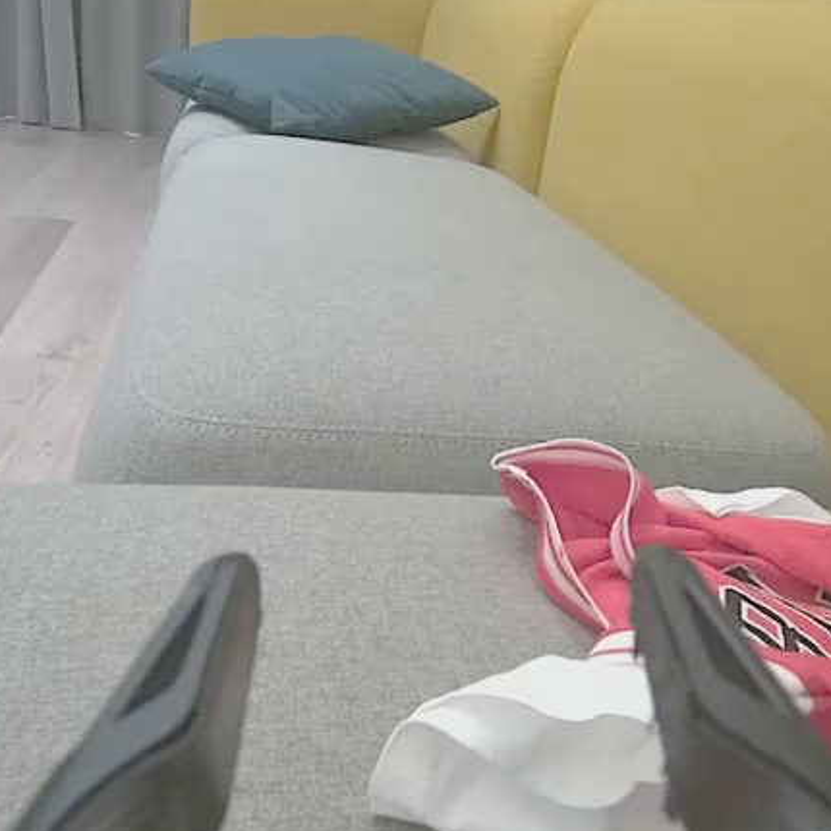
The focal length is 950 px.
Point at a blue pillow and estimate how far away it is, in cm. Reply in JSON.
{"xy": [306, 85], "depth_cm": 157.2}
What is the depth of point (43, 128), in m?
3.286
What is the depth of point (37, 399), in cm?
132.4
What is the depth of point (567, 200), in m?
1.466
